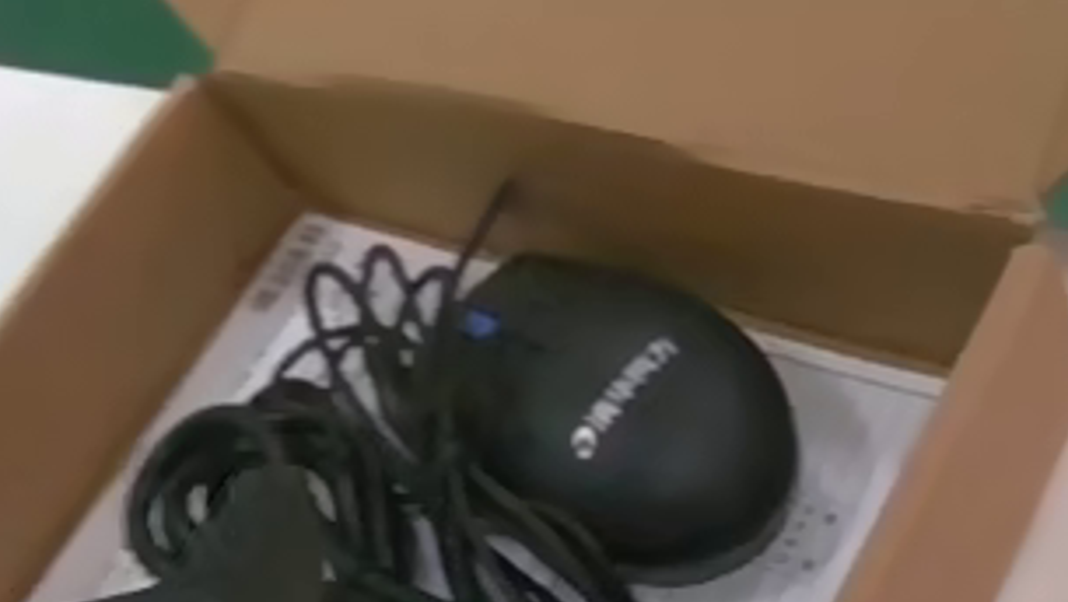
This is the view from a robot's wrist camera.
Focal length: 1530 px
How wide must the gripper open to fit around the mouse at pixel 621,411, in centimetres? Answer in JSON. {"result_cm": 4.9}
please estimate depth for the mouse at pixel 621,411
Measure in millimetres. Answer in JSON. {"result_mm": 284}
